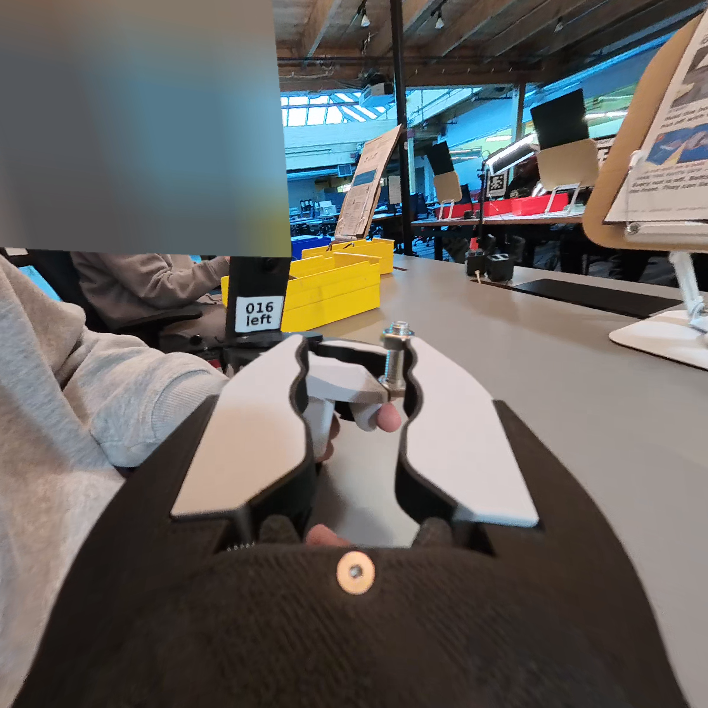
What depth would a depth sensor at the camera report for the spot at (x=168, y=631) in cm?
About 4.4 centimetres.

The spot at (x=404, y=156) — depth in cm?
About 159.7 centimetres from the camera.

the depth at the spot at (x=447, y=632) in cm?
Close to 4.4 centimetres.

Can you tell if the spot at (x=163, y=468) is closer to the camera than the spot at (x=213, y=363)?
yes

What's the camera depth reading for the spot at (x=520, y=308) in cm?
56.0 centimetres, roughly.

